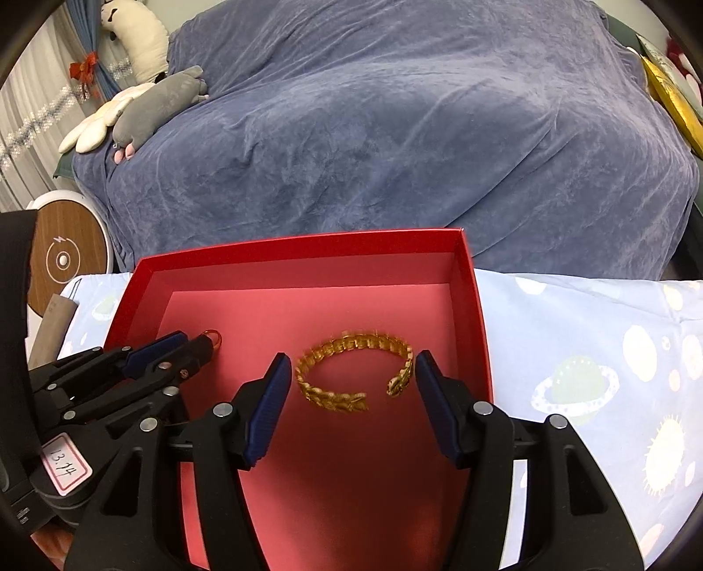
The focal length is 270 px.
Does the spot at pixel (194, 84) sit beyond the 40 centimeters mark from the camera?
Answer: Yes
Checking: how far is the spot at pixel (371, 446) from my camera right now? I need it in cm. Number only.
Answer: 12.5
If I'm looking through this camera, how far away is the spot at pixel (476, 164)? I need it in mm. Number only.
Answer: 466
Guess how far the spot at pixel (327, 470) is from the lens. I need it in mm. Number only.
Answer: 120
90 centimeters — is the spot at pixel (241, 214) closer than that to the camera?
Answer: Yes
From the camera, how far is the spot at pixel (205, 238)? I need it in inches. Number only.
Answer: 29.4
